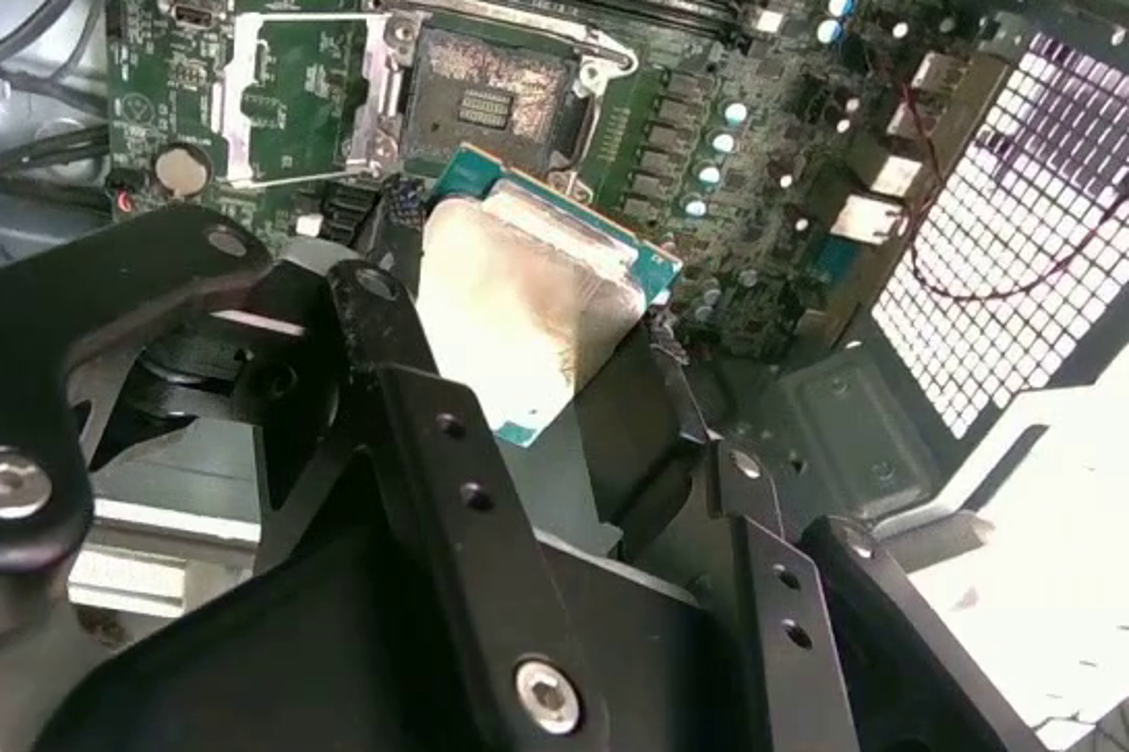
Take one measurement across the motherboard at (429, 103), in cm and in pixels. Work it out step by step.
Real size ≈ 29.5 cm
Opposite edges: (112, 103), (891, 103)
Apparent size = 891 - 112 = 779 px
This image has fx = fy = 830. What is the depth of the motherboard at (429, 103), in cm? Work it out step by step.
Distance from the camera = focal length × real size / apparent size = 830 × 29.5 / 779 = 31.4 cm
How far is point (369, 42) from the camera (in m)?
0.29
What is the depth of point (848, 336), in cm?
33.1
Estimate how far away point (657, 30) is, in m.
0.30
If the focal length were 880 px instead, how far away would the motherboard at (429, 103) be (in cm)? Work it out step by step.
Distance from the camera = focal length × real size / apparent size = 880 × 29.5 / 779 = 33.3 cm
